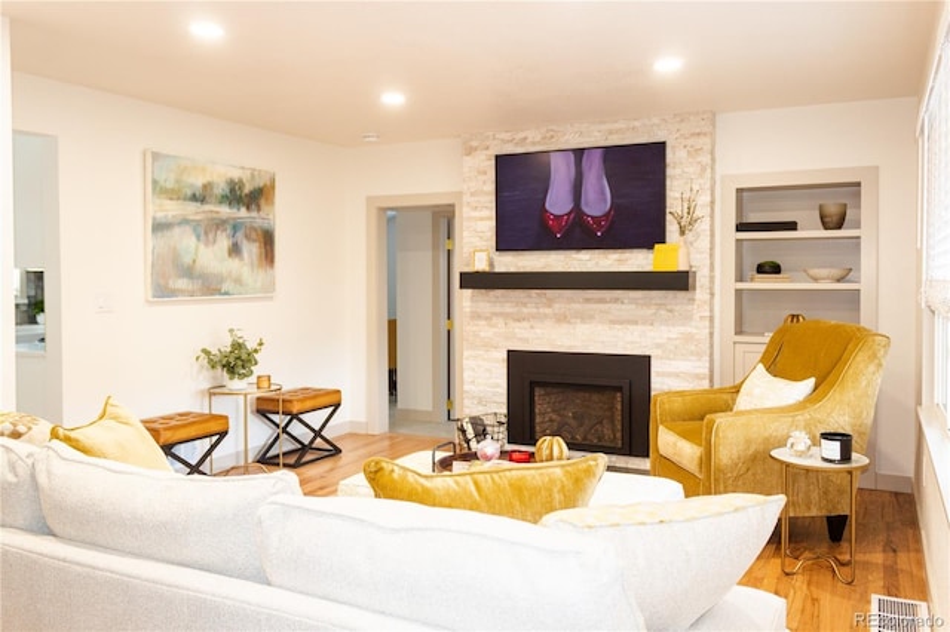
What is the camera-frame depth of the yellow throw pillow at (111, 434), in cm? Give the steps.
Edges: (50, 434), (168, 460)
Real size across the line of sight ≈ 34.9 cm
Size in pixels = √((168 - 50)² + (460 - 434)²) = 121 px
Focal length ≈ 780 px
Distance = focal length × real size / size in pixels = 780 × 34.9 / 121 = 225.0 cm
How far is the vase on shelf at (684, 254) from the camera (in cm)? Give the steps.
Edges: (683, 234), (683, 270)
Real size across the line of sight ≈ 23.8 cm
Size in pixels = 270 - 234 = 36 px
Distance = focal length × real size / size in pixels = 780 × 23.8 / 36 = 515.7 cm
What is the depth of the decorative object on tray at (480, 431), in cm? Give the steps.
Edges: (456, 431), (507, 431)
Real size across the line of sight ≈ 37.9 cm
Size in pixels = 507 - 456 = 51 px
Distance = focal length × real size / size in pixels = 780 × 37.9 / 51 = 579.6 cm
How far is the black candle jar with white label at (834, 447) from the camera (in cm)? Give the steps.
Edges: (819, 447), (852, 447)
Real size across the line of sight ≈ 14.2 cm
Size in pixels = 852 - 819 = 33 px
Distance = focal length × real size / size in pixels = 780 × 14.2 / 33 = 335.6 cm
